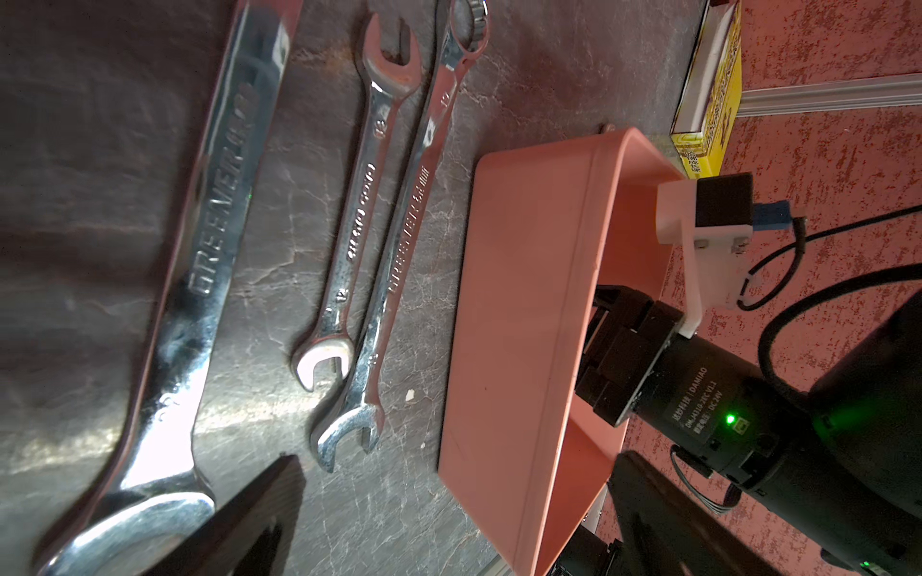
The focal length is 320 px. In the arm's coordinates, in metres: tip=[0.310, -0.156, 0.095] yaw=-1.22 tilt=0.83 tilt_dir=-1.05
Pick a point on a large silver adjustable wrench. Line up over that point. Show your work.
Large silver adjustable wrench: pixel (151, 500)
Spot straight below the gripper: (329, 362)
Error right in the image ≈ -0.066 m
Error up in the image ≈ -0.023 m
Image right, in the arm's axes = (cos(yaw), sin(yaw)) = (cos(-1.22), sin(-1.22)) = (0.344, -0.939)
Image up, in the arm's axes = (-sin(yaw), cos(yaw)) = (0.939, 0.344)
Move = error right × image right + error up × image up = -0.066 × (0.344, -0.939) + (-0.023) × (0.939, 0.344) = (-0.044, 0.054) m
Target = tip + move = (0.310, -0.156) + (-0.044, 0.054) = (0.266, -0.102) m
Distance to move = √((-0.044)² + 0.054²) = 0.070 m
Lined up already (within 0.02 m)? 0.070 ≥ 0.02, so no
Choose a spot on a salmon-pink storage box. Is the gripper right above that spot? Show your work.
Salmon-pink storage box: pixel (562, 224)
Spot straight below the gripper: (329, 362)
Error right in the image ≈ 0.089 m
Error up in the image ≈ 0.054 m
Image right, in the arm's axes = (cos(yaw), sin(yaw)) = (cos(-1.22), sin(-1.22)) = (0.344, -0.939)
Image up, in the arm's axes = (-sin(yaw), cos(yaw)) = (0.939, 0.344)
Move = error right × image right + error up × image up = 0.089 × (0.344, -0.939) + 0.054 × (0.939, 0.344) = (0.081, -0.065) m
Target = tip + move = (0.310, -0.156) + (0.081, -0.065) = (0.391, -0.221) m
Distance to move = √(0.081² + (-0.065)²) = 0.104 m
Lined up (within 0.02 m)? 0.104 ≥ 0.02, so no
